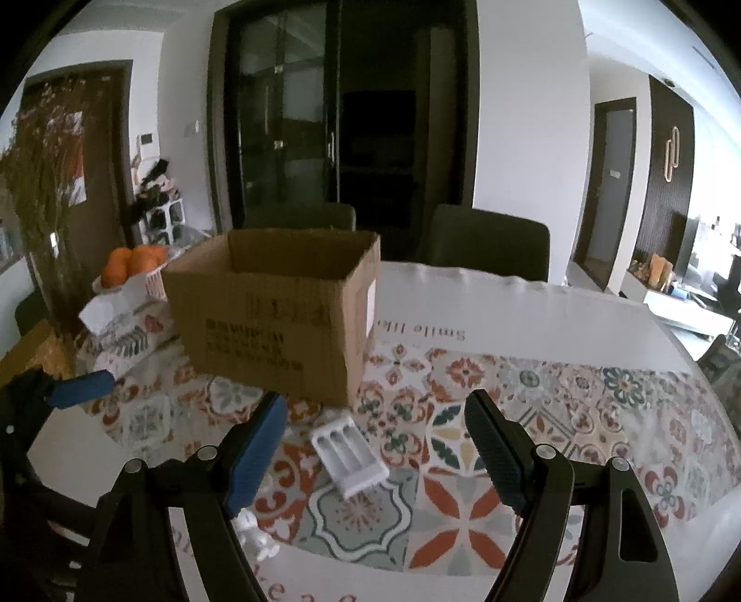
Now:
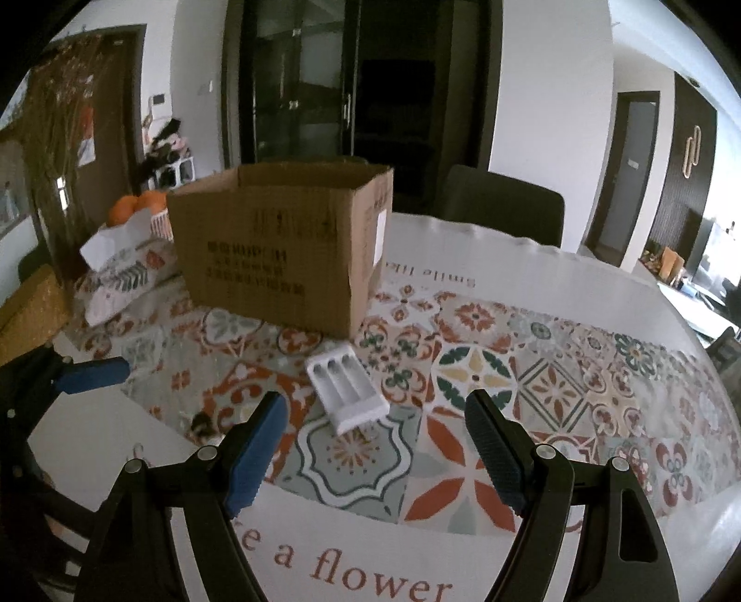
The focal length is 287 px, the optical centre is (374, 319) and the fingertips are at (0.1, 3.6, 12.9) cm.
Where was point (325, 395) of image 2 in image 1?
[330, 464]
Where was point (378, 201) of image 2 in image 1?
[367, 278]
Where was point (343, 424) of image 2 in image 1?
[348, 491]
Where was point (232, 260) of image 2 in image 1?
[231, 337]
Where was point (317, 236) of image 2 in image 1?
[311, 323]
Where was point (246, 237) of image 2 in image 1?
[244, 319]
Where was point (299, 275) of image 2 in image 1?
[297, 354]
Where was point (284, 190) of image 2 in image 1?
[277, 279]
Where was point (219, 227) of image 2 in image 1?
[216, 307]
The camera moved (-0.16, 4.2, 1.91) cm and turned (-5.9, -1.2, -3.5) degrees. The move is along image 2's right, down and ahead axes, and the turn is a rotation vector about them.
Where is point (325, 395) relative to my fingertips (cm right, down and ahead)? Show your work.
Same point in image 1: (330, 464)
Lens distortion: too large to triangulate
Depth by eye ≈ 22.7 cm
Right of the camera ≈ -4.0 cm
Down from the camera ≈ 6.3 cm
Offset = (right, down, depth) - fingertips = (-4.0, 6.3, 22.7) - (0.1, 3.6, 12.9) = (-4.1, 2.7, 9.8) cm
Would the fingertips close on that exact spot? no
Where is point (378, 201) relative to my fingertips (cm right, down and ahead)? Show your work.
Same point in image 1: (367, 278)
Lens distortion: too large to triangulate
Depth by eye ≈ 25.5 cm
Right of the camera ≈ 0.3 cm
Down from the camera ≈ -11.1 cm
Offset = (right, down, depth) - fingertips = (0.3, -11.1, 25.5) - (0.1, 3.6, 12.9) = (0.2, -14.7, 12.6) cm
Would the fingertips close on that exact spot? no
